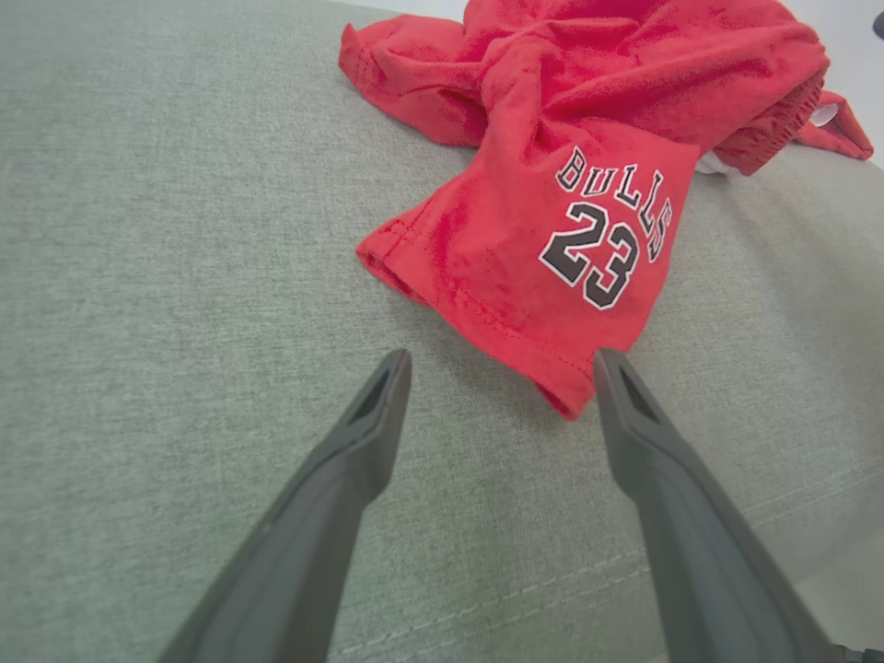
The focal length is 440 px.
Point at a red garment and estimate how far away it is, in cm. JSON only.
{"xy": [838, 136], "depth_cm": 41.7}
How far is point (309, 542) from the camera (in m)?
0.07
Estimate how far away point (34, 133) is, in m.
0.15
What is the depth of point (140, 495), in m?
0.11
